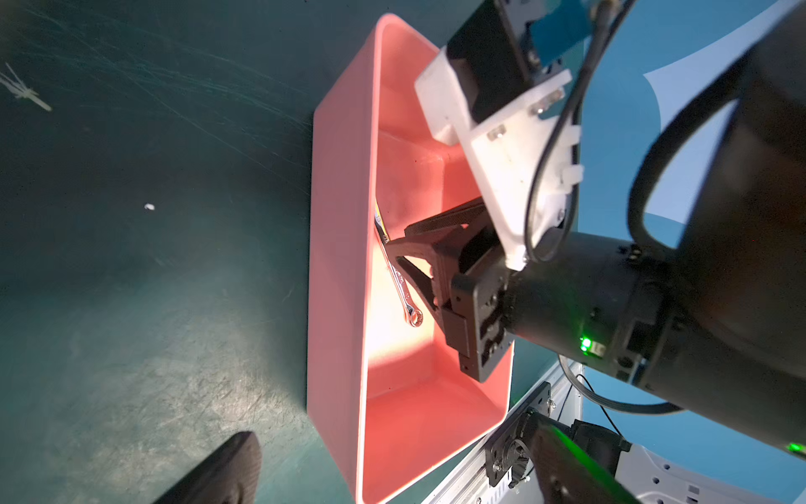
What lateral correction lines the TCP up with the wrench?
It comes to 0.013m right.
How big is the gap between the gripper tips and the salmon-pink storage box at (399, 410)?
Around 0.154m to the salmon-pink storage box.
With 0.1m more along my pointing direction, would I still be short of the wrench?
yep
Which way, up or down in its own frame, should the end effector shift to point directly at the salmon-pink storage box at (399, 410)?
It's down.
